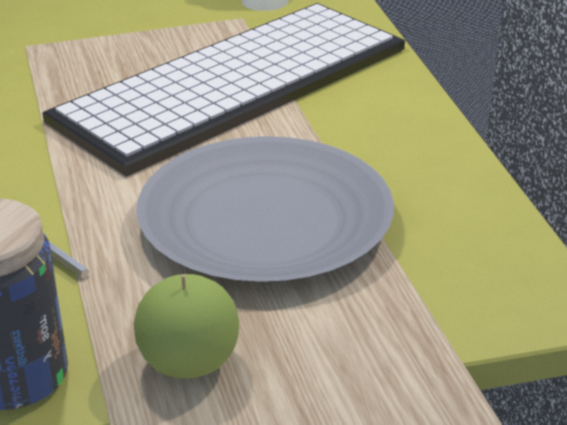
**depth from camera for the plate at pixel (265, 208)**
It's roughly 87.7 cm from the lens.

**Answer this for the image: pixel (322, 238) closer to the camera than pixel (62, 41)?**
Yep.

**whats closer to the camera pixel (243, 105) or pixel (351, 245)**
That would be pixel (351, 245).

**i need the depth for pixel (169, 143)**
It's about 94.3 cm away.

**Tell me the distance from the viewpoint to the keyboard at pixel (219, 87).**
About 102.3 cm from the camera.

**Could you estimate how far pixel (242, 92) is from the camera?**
101.3 cm from the camera.

